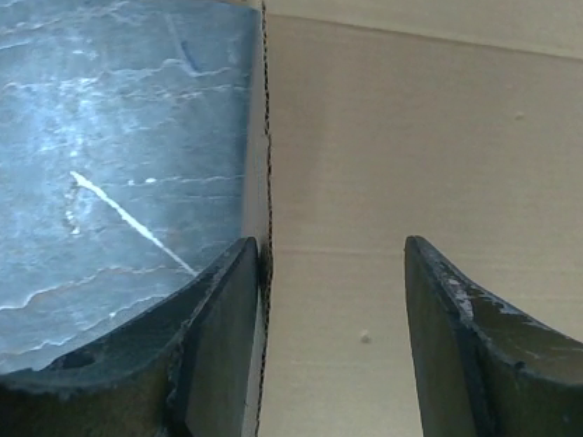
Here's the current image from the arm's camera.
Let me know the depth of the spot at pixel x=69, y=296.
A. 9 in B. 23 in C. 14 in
A.
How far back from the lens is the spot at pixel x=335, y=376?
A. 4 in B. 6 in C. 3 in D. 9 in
D.
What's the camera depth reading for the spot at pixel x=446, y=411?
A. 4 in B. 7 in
A.
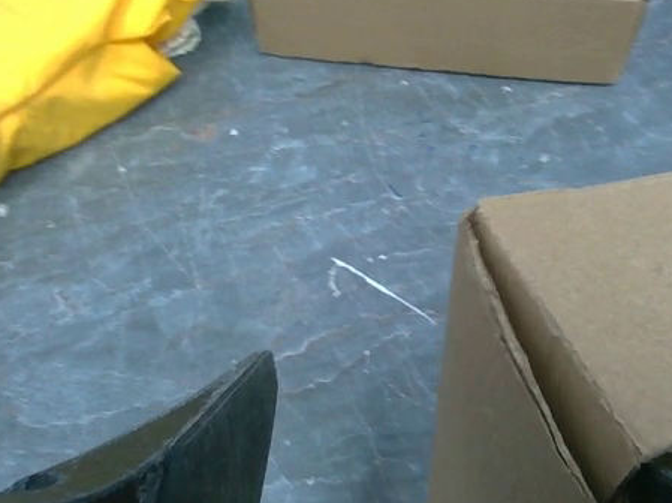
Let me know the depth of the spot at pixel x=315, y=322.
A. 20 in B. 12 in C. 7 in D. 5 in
B.
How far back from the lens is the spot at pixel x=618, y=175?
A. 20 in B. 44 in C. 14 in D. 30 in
C.
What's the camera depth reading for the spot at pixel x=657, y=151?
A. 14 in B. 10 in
A.
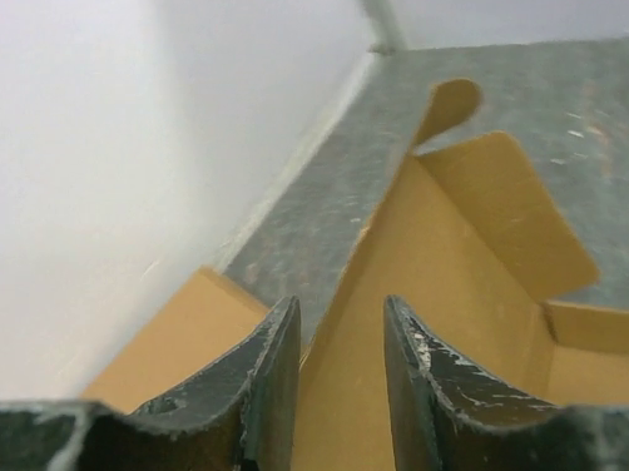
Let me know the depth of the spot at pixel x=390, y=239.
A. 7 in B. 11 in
B.
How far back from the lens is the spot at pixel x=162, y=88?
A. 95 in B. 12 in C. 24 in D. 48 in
C.
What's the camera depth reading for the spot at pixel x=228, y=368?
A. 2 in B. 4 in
B.
